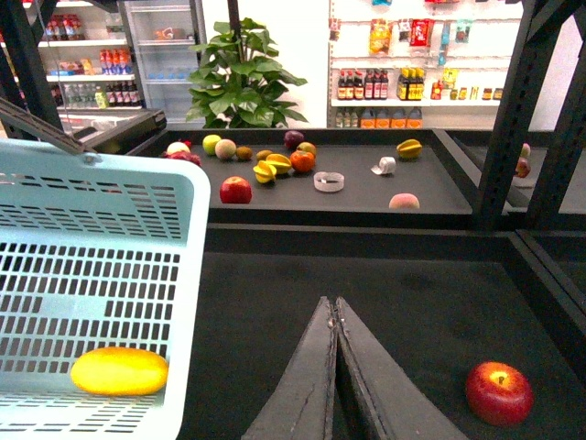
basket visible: Yes.
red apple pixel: 498,391
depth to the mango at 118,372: 43.1 cm.
